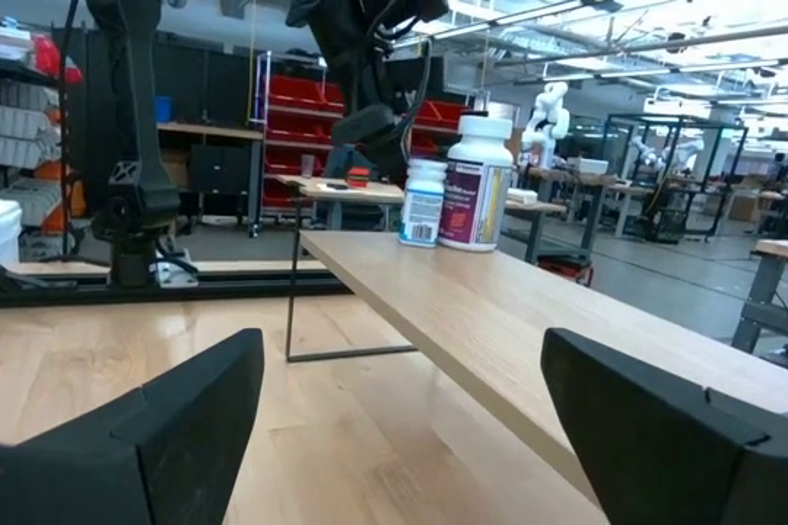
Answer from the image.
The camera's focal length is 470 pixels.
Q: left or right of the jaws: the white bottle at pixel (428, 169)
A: Right!
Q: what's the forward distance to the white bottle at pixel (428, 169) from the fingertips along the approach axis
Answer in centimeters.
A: About 35.4 cm, forward only.
